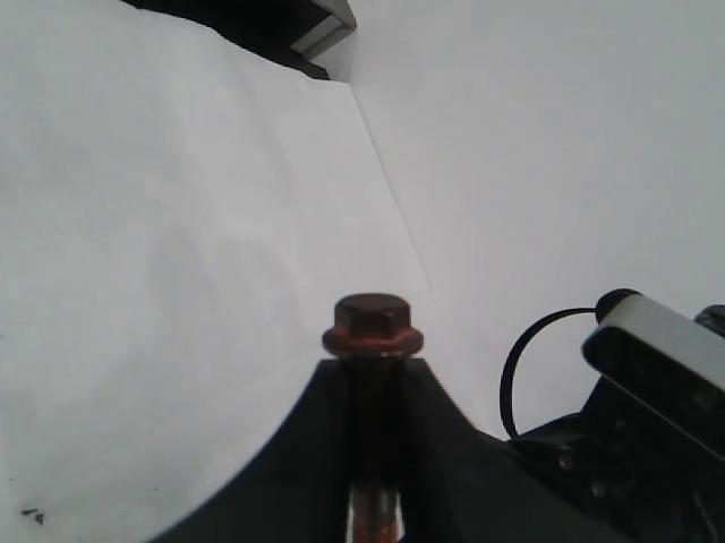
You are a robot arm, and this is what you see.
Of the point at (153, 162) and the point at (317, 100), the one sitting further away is the point at (317, 100).
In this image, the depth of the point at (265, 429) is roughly 0.369 m.
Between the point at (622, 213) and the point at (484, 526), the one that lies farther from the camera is the point at (622, 213).
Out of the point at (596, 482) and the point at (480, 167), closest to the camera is the point at (596, 482).
